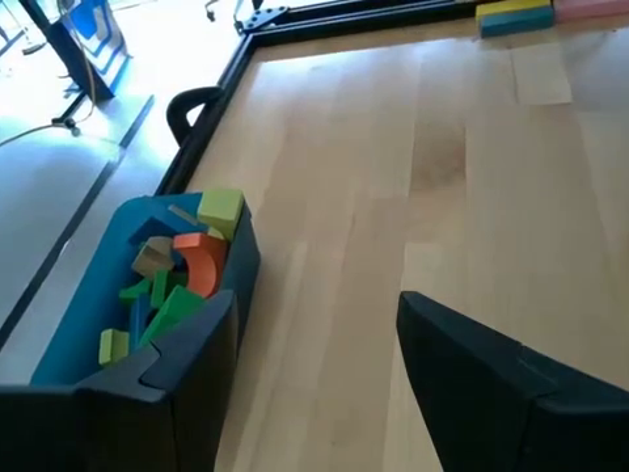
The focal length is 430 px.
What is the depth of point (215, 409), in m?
0.084
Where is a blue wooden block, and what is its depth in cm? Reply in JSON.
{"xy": [140, 308], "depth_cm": 34.5}
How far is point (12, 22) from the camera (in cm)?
354.4
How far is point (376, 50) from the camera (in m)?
0.548
